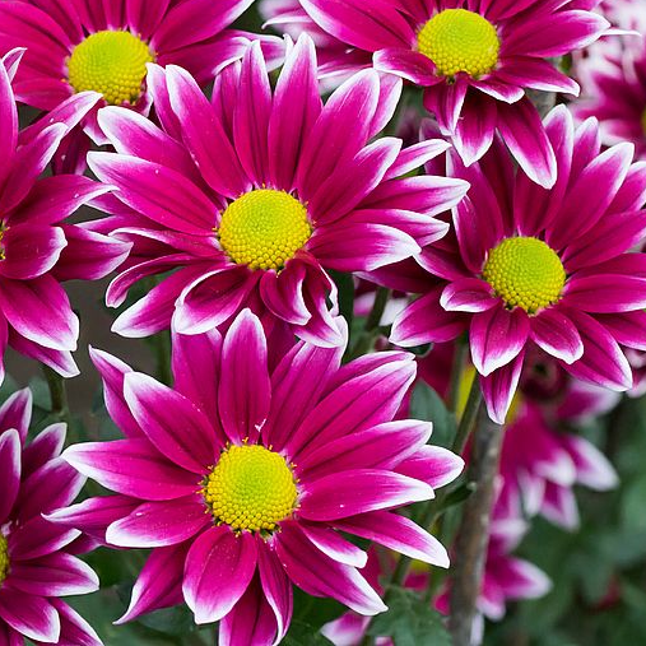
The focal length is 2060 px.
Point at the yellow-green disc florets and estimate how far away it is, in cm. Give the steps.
Position in the image: (251, 488)
Edge pixels: (207, 479), (297, 497)
Span in the image = sqrt((297 - 207)**2 + (497 - 479)**2) = 92 px
True span ~ 1.5 cm
Distance = focal length * true span / span in the image = 2060 * 1.5 / 92 = 33.6 cm
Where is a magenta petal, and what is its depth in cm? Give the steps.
Position in the image: (244, 380)
Edge pixels: (240, 442), (247, 310)
Span in the image = sqrt((247 - 240)**2 + (442 - 310)**2) = 132 px
True span ~ 2.2 cm
Distance = focal length * true span / span in the image = 2060 * 2.2 / 132 = 34.3 cm
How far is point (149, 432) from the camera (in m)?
0.331
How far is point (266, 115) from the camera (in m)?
0.346
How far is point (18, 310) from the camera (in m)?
0.332
